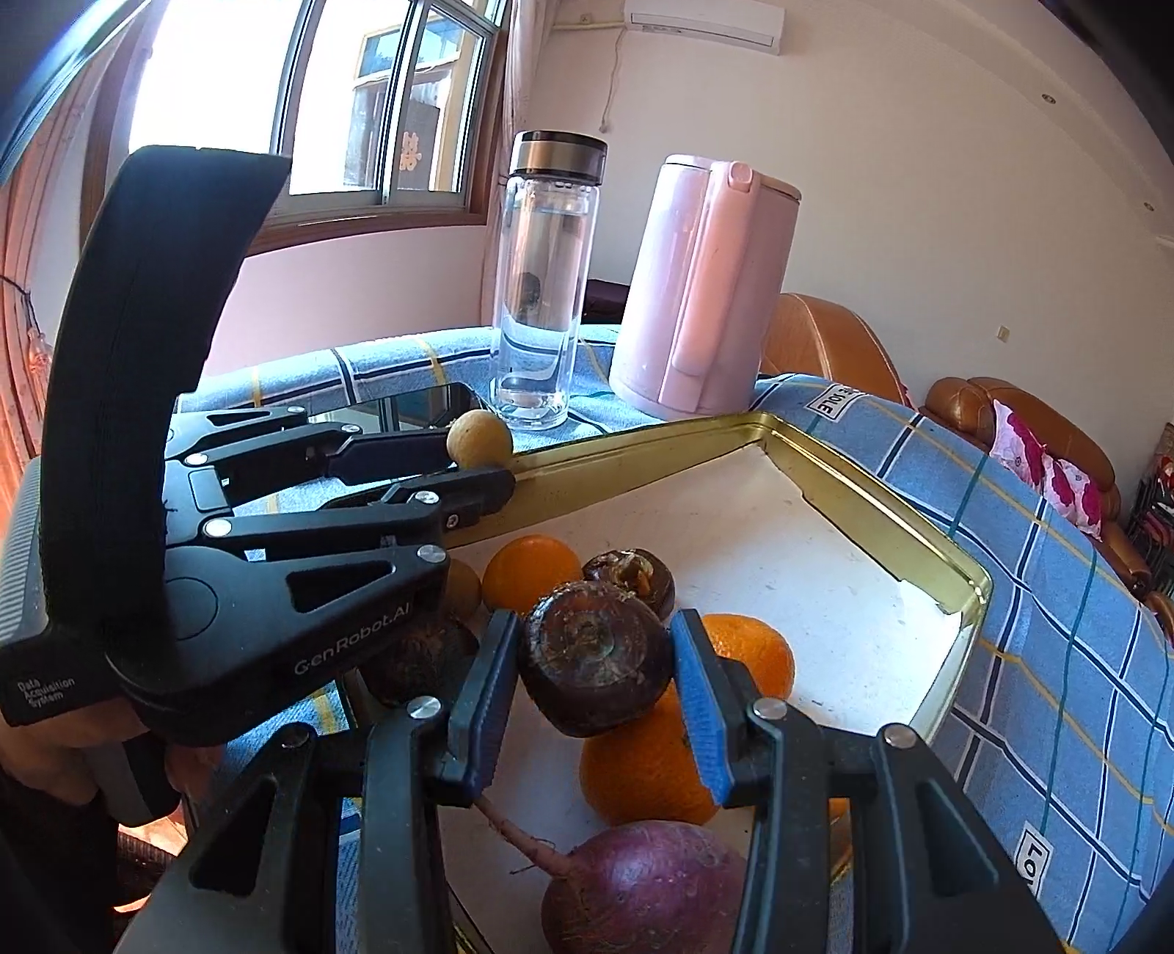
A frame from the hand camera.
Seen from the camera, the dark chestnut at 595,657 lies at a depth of 0.106 metres.
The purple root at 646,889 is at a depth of 0.064 metres.
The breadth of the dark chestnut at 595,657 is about 0.039 metres.
